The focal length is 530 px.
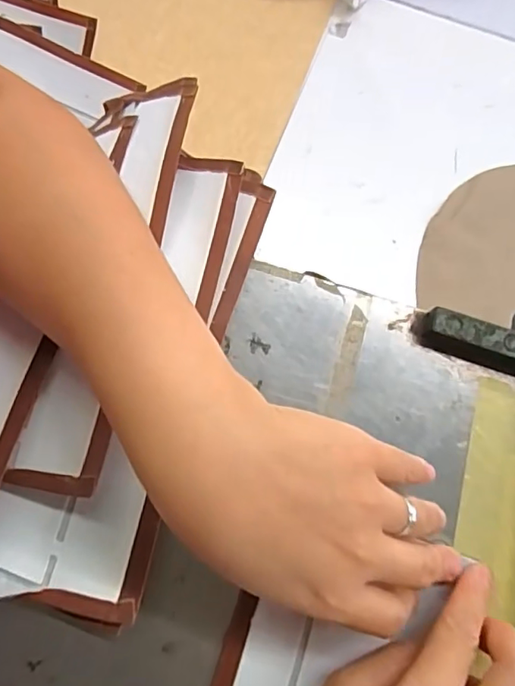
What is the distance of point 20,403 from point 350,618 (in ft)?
0.55

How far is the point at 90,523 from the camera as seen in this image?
0.26 m

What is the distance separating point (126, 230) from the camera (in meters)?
0.23

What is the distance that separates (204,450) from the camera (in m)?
0.19

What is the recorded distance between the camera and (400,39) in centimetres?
47.1

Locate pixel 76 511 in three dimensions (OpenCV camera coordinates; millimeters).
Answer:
(-84, 73, 256)

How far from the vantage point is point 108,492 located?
258 millimetres

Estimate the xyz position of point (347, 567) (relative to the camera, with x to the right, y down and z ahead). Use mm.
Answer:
(32, 77, 207)

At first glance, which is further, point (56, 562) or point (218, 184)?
point (218, 184)

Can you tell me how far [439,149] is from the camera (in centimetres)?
45.0

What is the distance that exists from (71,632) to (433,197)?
394 millimetres

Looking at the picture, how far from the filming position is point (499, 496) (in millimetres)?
281

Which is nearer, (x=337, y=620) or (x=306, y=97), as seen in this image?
(x=337, y=620)

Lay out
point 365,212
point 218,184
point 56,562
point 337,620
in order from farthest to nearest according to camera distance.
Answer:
point 365,212, point 218,184, point 56,562, point 337,620

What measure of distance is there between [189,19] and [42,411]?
16.37 inches

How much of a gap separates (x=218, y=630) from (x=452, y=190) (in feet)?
1.22

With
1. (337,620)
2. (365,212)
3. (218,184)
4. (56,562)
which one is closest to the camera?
(337,620)

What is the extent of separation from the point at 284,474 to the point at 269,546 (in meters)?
0.02

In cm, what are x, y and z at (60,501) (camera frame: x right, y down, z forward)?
(-9.2, 6.9, 25.7)

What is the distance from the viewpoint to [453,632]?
0.779 feet

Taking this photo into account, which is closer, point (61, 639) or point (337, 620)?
point (337, 620)

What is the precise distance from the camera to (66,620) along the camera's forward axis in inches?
10.17

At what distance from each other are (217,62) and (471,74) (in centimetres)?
23.9
